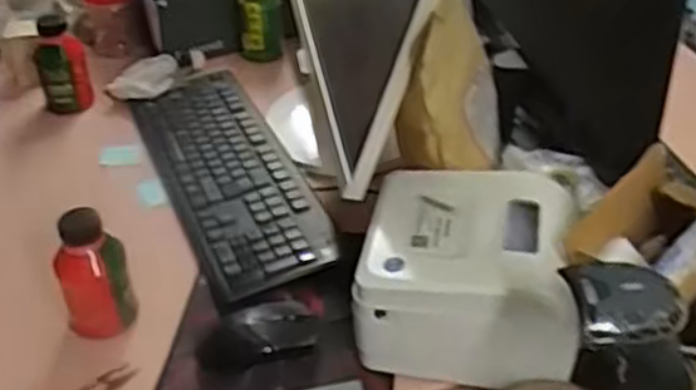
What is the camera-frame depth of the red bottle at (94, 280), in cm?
80.1
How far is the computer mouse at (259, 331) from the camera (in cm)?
80.8
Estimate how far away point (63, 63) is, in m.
1.107
